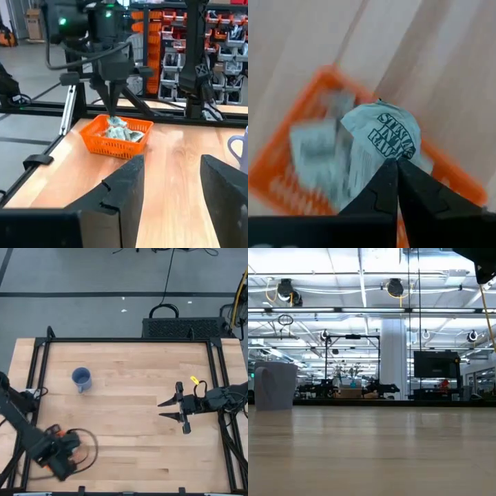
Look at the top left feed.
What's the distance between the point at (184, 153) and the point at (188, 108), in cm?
18.4 centimeters or so.
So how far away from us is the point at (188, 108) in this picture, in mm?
663 millimeters or so.
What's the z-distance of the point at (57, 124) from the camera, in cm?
It's 255.3 centimeters away.
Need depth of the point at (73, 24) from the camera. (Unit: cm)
That's 37.4 centimeters.
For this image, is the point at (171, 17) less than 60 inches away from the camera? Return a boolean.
false
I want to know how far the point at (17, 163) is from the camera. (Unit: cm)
The depth is 192.8 centimeters.
